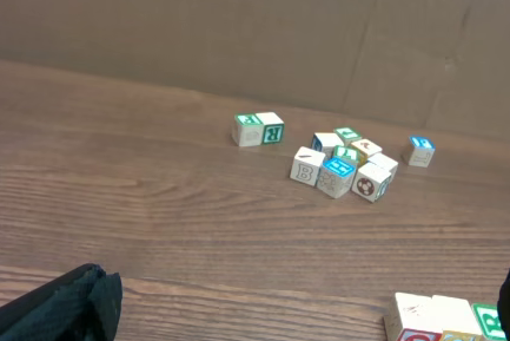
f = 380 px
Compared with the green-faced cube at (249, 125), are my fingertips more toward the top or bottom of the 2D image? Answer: Bottom
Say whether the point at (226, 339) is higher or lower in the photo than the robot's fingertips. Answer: Lower
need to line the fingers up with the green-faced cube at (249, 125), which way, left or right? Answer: Left
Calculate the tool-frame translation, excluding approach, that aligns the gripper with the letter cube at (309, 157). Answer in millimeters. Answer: Right: 15 millimeters; down: 125 millimeters
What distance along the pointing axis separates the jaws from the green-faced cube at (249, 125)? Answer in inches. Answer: Roughly 14.6 inches
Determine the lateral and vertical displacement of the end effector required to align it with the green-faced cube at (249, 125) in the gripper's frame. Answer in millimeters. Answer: Left: 59 millimeters; down: 108 millimeters
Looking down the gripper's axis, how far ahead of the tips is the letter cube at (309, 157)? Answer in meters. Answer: Roughly 0.317 meters
